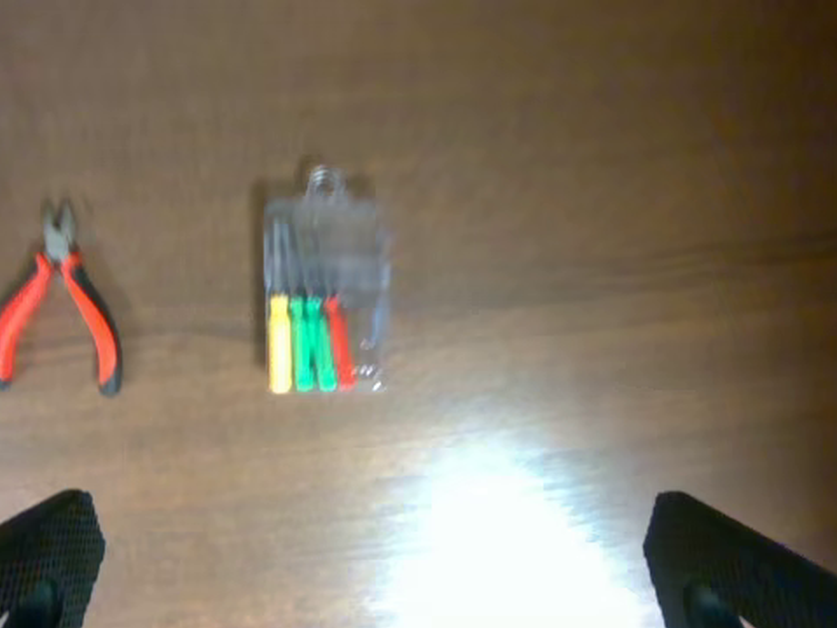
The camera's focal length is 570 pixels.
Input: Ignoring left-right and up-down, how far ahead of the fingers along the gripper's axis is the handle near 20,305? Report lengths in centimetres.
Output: about 21.6 centimetres
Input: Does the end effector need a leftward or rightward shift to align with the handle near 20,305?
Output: left
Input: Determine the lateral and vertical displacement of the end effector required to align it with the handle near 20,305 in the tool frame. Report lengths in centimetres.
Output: left: 19.8 centimetres, then down: 5.6 centimetres
